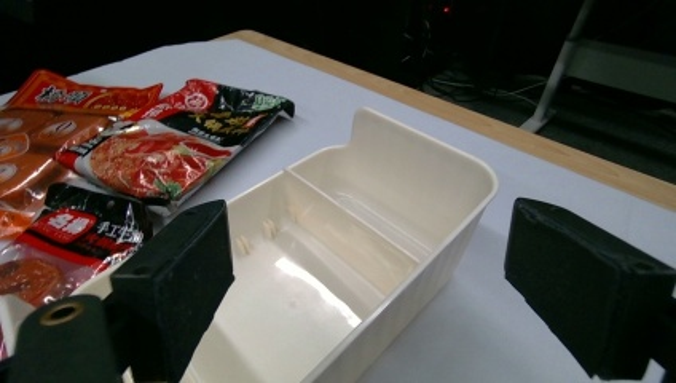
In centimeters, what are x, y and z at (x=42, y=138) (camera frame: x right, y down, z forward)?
(-31.5, -5.7, 36.7)

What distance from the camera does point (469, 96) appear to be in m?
1.81

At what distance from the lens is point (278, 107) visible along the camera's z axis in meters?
0.39

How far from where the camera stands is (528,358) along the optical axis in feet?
0.71

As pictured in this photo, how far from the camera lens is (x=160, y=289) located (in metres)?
0.06

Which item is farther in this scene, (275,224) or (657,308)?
(275,224)

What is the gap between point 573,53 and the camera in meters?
1.37

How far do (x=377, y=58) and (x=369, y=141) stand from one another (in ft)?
5.12

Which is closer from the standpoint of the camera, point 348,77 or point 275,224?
point 275,224

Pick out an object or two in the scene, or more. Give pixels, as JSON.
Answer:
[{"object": "cream box", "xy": [445, 232]}]

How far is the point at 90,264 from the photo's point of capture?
258 mm

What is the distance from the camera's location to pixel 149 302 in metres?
0.06

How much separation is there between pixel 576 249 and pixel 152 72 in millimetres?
594

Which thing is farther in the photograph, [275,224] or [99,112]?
[99,112]

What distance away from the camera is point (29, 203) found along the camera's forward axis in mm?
308

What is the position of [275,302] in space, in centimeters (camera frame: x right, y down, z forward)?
(-4.4, 7.8, 24.3)

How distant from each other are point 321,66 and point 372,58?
1.24 meters

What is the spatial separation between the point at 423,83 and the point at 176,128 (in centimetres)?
172.7
